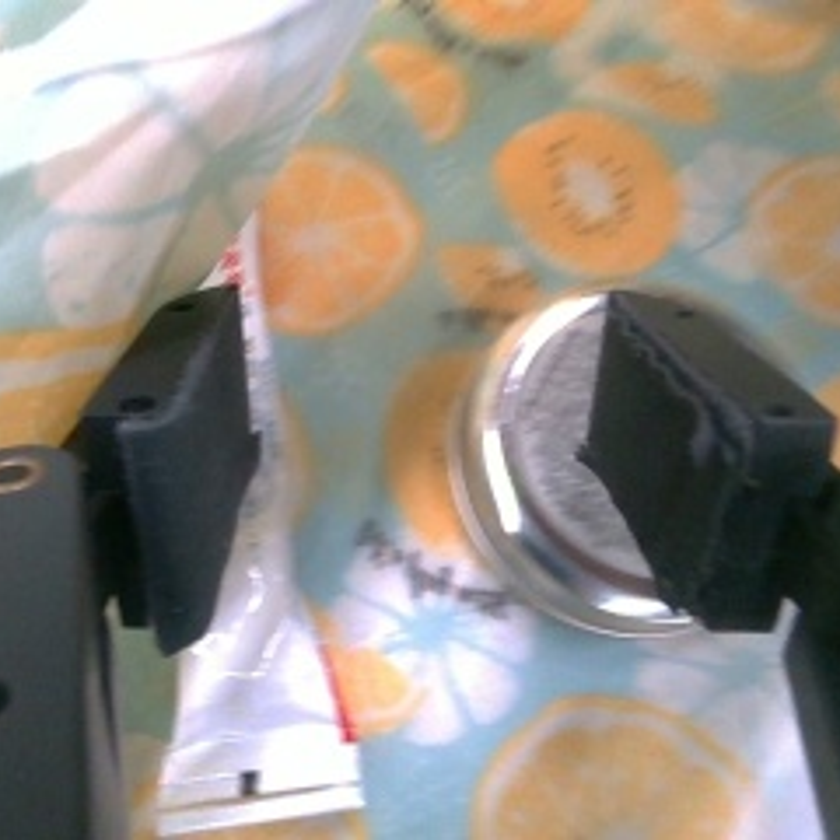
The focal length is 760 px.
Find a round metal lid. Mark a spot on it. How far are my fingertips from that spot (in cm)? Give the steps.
Where the fingertips would meet: at (404, 387), depth: about 10.8 cm
Round metal lid: at (547, 530), depth: about 13.6 cm
Forward = object depth - fingertip depth = 13.6 - 10.8 = 2.8 cm
Right of the fingertips: about 2.7 cm
Down from the fingertips: about 2.4 cm
Straight-line distance = sqrt(forward^2 + right^2 + down^2) = sqrt(2.8^2 + 2.7^2 + 2.4^2) = 4.6 cm
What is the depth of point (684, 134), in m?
0.197
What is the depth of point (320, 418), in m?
0.161
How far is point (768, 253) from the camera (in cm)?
18.7
